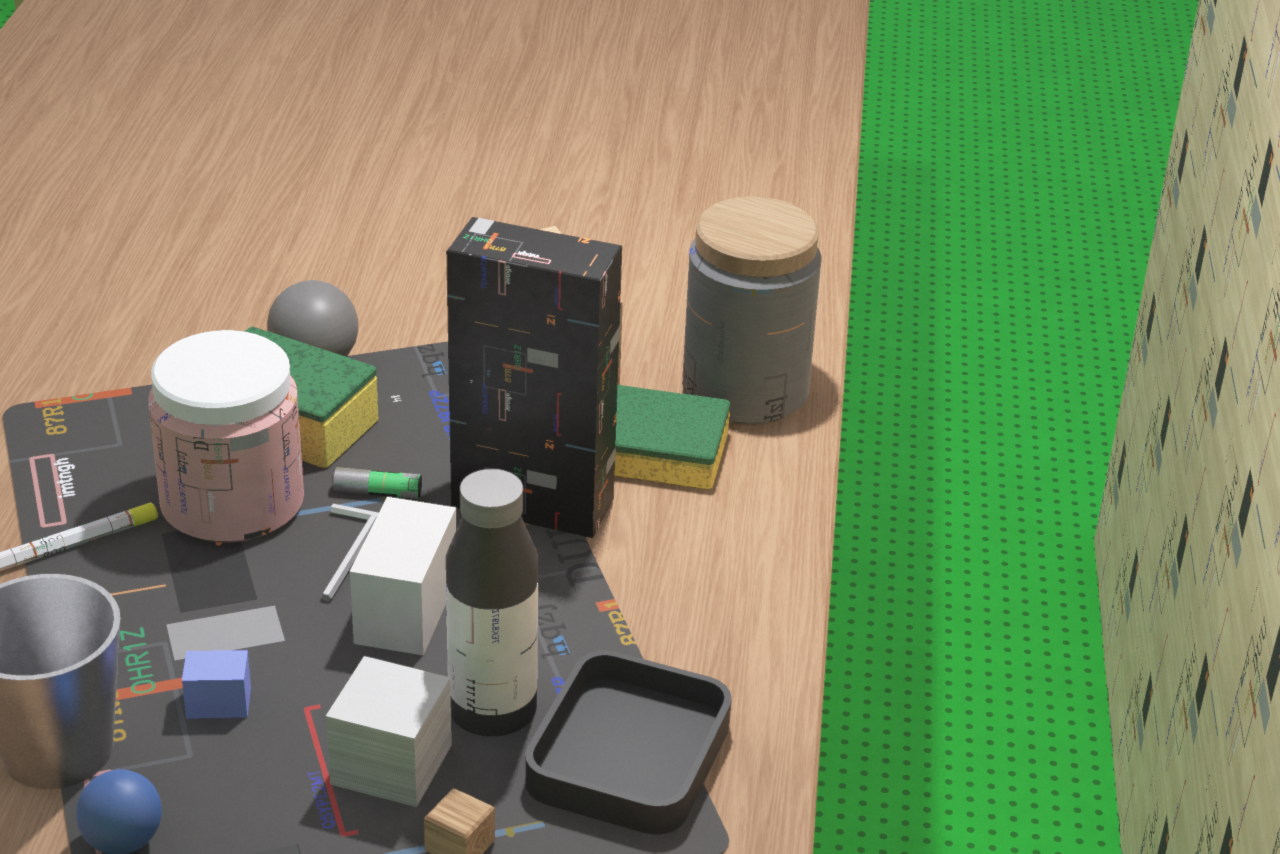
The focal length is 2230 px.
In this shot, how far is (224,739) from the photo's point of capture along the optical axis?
1.13m

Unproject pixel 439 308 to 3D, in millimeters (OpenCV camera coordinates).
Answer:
(-132, -78, 1465)

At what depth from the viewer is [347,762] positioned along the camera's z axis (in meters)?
1.09

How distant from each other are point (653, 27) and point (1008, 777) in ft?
2.56

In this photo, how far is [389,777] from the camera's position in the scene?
1.09 m

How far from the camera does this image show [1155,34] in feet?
11.20

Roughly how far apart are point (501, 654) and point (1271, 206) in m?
0.78

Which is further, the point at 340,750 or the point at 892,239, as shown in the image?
the point at 892,239

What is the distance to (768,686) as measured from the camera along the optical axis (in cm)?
117.6

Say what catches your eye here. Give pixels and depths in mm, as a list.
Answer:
- sponge (669, 436): 1314 mm
- cube (389, 731): 1071 mm

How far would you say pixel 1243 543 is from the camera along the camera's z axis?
1.60 metres

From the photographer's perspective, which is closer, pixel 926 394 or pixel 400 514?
pixel 400 514

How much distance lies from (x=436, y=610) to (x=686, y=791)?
7.62 inches

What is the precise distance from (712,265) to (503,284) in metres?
0.17

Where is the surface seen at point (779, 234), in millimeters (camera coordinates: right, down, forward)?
(83, -114, 1319)

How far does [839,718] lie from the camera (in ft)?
7.03

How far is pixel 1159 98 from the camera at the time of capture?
3238 millimetres

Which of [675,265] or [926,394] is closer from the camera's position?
[675,265]
